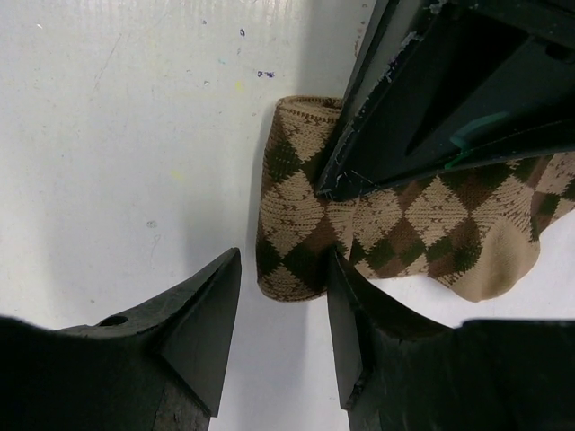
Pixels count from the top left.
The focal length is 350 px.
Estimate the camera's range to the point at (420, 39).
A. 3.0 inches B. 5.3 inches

A

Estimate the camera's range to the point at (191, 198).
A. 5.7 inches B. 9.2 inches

A

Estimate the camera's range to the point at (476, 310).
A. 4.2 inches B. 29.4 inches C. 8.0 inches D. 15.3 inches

C

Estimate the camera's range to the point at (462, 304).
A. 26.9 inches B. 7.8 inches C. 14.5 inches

B

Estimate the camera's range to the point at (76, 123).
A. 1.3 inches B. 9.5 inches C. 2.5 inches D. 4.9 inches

D

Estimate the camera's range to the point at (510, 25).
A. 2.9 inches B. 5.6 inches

A

